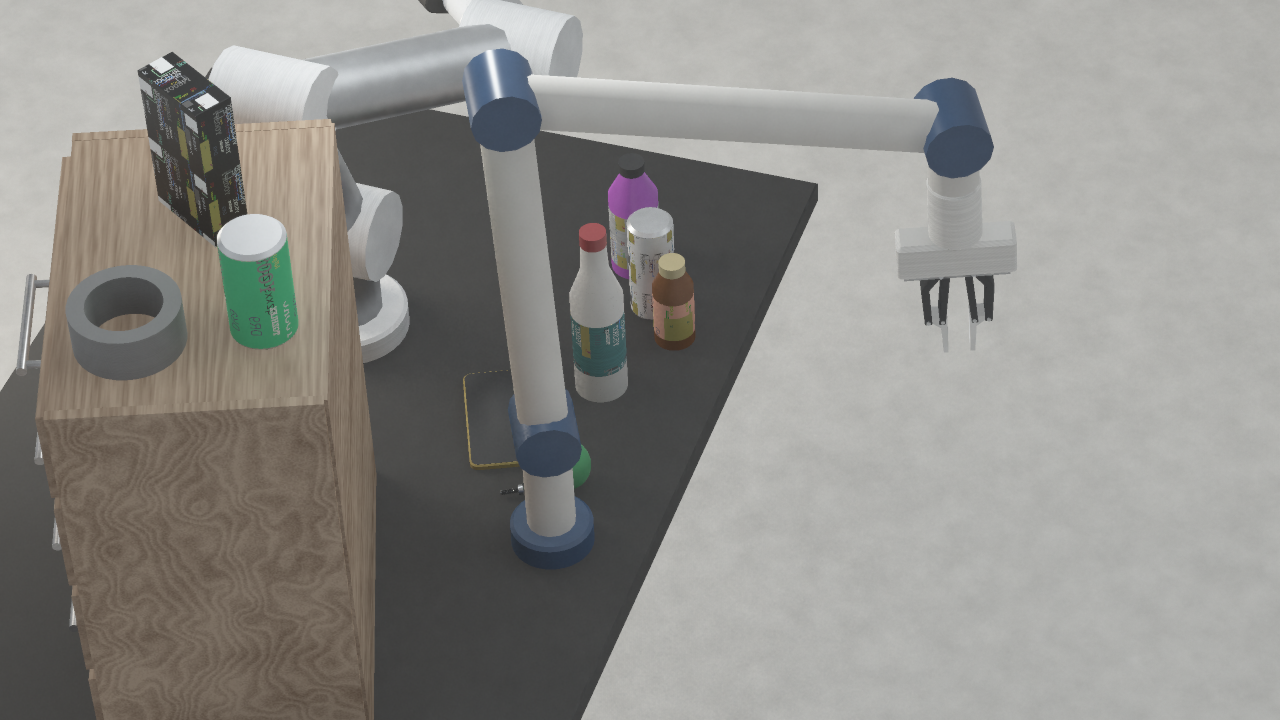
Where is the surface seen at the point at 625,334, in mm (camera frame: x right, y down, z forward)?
(-16, -29, 4287)

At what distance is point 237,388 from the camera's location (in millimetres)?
3620

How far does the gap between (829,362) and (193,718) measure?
69.60 inches

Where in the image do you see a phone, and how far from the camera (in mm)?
[489,420], 4292 mm

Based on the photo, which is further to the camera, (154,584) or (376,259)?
(376,259)

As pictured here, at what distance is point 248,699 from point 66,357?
1.438 feet

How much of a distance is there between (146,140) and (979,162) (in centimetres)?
84.5

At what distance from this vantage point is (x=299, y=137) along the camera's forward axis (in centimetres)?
388.4

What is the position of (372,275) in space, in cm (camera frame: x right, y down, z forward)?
(-30.1, -9.5, 429.3)

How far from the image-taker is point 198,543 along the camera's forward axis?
12.208 feet

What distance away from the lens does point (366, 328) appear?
4370mm

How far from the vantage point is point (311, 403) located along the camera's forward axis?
11.813 feet

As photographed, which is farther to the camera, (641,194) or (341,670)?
(641,194)

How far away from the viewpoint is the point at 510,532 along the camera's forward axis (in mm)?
4143

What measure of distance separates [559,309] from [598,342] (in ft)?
0.621

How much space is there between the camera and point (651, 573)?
518.0 cm

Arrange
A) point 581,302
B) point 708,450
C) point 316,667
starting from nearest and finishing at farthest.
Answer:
point 316,667 < point 581,302 < point 708,450

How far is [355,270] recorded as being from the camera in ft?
14.047
